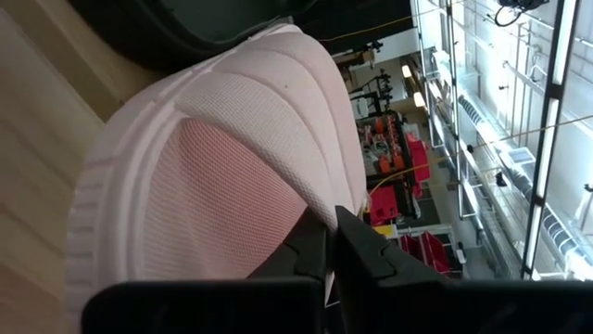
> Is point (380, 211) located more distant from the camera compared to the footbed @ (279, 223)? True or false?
True
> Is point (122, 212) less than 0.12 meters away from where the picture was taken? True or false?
True
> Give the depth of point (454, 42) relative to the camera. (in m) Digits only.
4.32
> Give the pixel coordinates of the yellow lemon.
Not in frame
